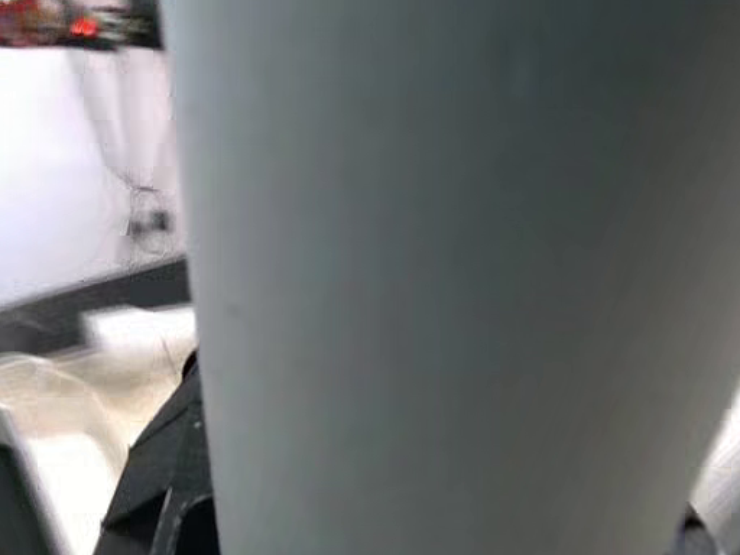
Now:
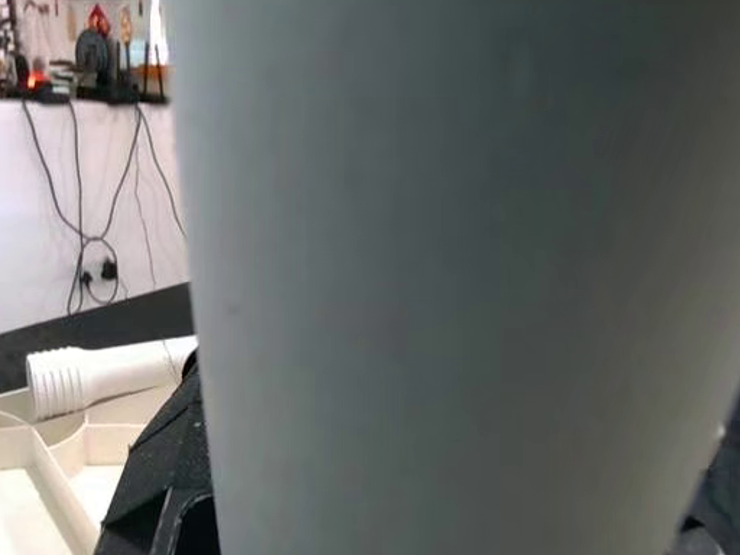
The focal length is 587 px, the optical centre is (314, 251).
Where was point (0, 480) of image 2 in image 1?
[63, 443]
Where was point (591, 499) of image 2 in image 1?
out of view
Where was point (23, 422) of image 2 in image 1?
[83, 386]
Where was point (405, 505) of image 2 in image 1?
out of view
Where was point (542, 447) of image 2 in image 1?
out of view
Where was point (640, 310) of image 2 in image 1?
out of view
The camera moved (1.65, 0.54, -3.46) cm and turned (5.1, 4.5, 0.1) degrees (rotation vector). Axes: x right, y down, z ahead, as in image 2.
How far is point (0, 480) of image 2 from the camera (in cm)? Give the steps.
In image 1: (63, 443)
Lens distortion: small
Without the rotation = (63, 443) rotated by (-5.1, -4.5, -0.1) degrees = (-3, 512)
Disparity in y = 512 - 480 = 32 px
Pixels from centre = 512 - 251 = 261 px
Depth = (focal length * move down - pixels from centre * move ahead) / disparity = (587 * 0.54 - 261 * (-3.46)) / 32 = (316.98 - (-903.06)) / 32 = 1220.04 / 32 = 38.1 cm
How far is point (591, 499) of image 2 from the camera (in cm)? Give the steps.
In image 1: out of view, so can't triangulate
Depth by eye: about 5.4 cm
